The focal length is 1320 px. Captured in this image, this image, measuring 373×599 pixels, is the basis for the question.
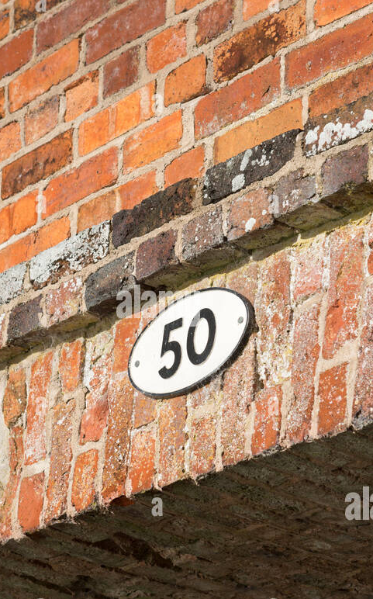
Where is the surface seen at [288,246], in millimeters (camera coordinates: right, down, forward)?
(214, -111, 2764)

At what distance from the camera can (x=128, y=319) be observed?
9.98 feet

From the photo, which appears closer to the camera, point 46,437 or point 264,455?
point 264,455

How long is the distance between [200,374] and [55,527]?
56cm

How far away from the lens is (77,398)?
3.09m

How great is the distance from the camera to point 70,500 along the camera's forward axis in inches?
118

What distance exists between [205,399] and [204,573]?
68 cm

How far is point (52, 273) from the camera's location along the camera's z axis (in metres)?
3.24

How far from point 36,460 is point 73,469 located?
135 mm

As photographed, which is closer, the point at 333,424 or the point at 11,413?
the point at 333,424

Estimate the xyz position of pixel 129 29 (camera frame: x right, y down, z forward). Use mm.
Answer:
(-143, -674, 3310)

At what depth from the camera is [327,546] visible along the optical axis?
312 centimetres

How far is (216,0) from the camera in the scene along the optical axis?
3122 millimetres

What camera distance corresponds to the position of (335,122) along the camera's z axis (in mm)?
2716

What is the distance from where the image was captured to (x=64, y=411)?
3.10m

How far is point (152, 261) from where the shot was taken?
2.97m

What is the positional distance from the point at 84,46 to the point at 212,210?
0.77 metres

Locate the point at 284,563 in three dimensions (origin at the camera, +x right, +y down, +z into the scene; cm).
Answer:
(24, 65, 323)

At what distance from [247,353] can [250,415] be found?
0.44 feet

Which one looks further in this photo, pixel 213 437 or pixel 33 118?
pixel 33 118

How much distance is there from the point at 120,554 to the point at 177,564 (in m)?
0.15
